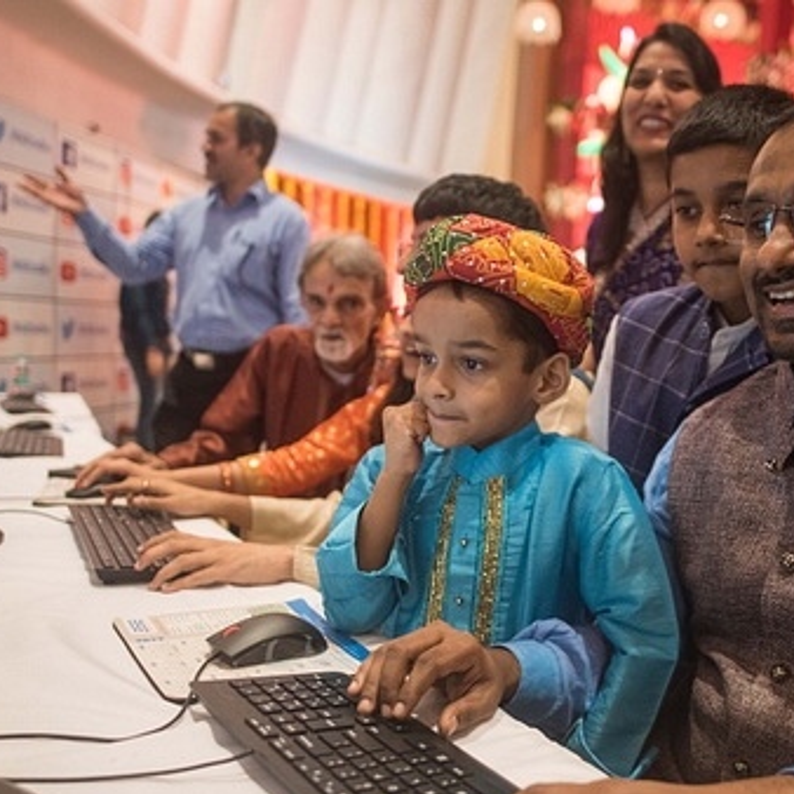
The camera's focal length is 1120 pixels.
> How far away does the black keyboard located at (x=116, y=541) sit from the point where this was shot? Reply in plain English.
The camera is 132.5 cm from the black keyboard located at (x=116, y=541).
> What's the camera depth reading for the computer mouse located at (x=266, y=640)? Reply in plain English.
Looks like 97.3 cm.
